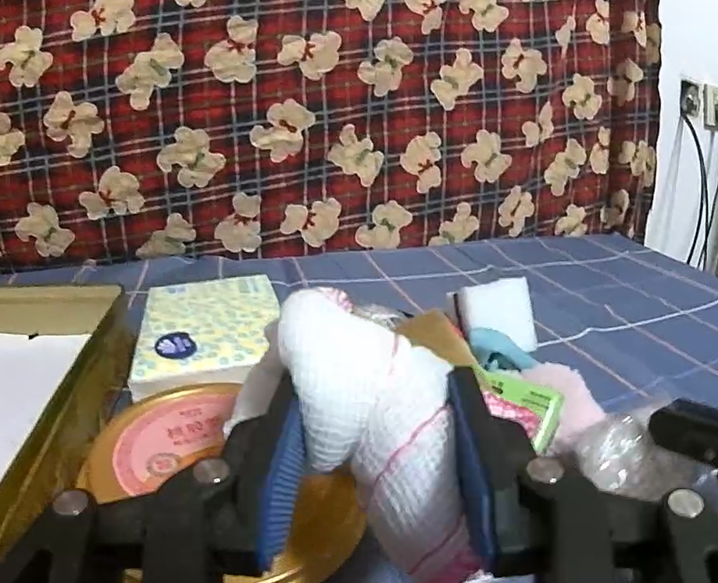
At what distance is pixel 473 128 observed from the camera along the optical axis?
602mm

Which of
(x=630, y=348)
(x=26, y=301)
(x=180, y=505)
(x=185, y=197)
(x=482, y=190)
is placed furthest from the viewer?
(x=482, y=190)

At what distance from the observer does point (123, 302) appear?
1.029ft

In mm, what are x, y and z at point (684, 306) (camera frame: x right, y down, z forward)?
(354, 22, 435)

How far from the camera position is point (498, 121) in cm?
60.6

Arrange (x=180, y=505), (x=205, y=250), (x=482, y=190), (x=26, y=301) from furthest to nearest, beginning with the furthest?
(x=482, y=190)
(x=205, y=250)
(x=26, y=301)
(x=180, y=505)

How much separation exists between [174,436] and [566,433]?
0.18 metres

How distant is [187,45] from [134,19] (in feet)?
0.23

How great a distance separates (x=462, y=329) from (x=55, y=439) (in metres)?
0.25

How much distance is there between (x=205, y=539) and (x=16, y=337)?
1.191ft

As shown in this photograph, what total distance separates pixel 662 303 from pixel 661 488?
1.132 ft

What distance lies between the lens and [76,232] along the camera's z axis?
0.49m

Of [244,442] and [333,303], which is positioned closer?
[244,442]

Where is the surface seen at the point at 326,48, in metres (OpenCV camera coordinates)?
(-0.040, -0.279, 0.500)

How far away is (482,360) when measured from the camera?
278 millimetres

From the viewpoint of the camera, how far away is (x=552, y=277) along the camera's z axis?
20.58 inches

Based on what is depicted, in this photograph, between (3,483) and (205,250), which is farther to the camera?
(205,250)

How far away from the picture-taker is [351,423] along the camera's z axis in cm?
10.6

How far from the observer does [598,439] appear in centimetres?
19.6

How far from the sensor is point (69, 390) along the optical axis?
0.20m

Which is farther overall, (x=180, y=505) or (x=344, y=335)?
(x=344, y=335)

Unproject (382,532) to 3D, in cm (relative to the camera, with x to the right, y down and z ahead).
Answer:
(0.5, 5.5, 9.9)

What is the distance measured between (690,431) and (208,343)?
0.778ft
